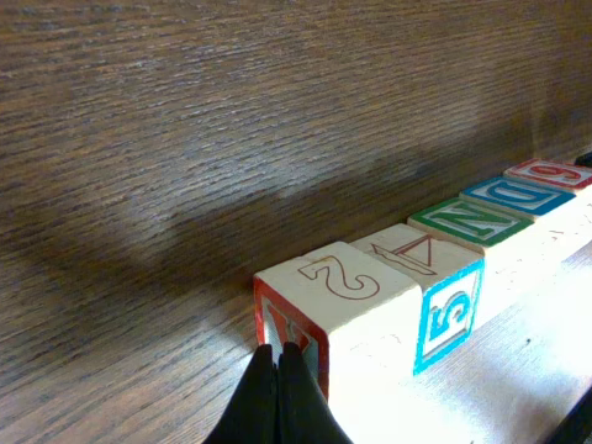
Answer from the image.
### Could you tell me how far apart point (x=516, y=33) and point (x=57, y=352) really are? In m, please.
0.170m

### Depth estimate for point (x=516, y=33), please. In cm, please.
14.3cm

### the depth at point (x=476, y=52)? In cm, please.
13.3cm

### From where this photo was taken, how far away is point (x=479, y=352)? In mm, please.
219mm

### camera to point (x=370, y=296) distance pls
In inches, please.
3.7in

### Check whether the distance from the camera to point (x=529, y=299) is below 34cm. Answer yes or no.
yes

